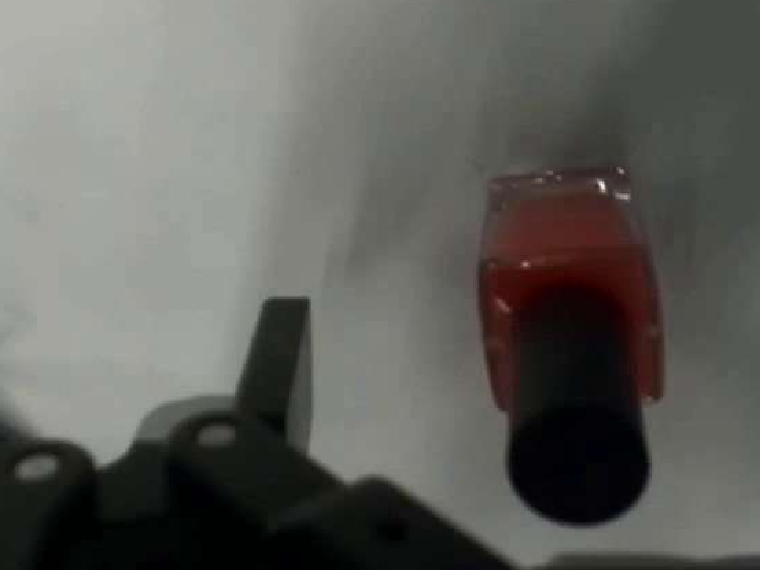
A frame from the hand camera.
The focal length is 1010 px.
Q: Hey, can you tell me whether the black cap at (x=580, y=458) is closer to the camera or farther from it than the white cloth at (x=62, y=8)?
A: Closer.
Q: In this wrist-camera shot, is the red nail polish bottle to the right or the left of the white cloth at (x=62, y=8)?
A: Right.
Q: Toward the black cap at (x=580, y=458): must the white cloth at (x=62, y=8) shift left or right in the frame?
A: Right.
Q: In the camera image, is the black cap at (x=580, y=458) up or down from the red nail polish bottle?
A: Down.
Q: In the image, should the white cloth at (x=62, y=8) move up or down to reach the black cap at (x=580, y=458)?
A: Down.
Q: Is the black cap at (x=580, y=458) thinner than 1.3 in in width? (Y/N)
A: Y.
